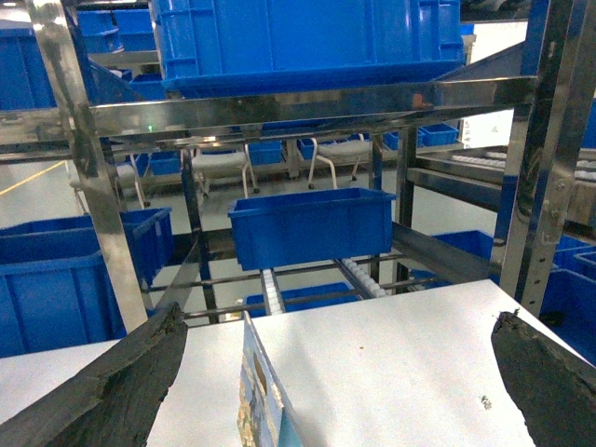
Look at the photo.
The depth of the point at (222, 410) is 46 cm.
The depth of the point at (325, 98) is 50 cm.
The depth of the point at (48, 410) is 6 cm.
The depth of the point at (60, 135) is 47 cm.
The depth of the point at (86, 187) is 49 cm.
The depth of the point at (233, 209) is 104 cm.
